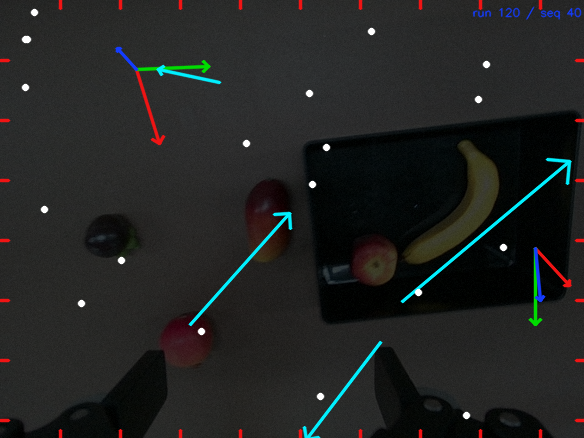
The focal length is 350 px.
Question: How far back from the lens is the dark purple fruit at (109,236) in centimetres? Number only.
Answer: 49.2

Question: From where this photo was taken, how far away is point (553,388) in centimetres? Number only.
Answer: 60.9

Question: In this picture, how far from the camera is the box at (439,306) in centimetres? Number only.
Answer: 47.5

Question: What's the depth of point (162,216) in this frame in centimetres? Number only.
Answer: 53.7

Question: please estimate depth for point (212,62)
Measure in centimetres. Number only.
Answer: 47.8

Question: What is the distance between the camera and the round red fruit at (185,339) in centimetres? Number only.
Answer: 52.3

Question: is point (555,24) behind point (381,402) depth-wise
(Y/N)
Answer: Y.

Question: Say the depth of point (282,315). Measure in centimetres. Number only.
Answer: 58.0

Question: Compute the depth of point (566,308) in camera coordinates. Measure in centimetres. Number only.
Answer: 56.9

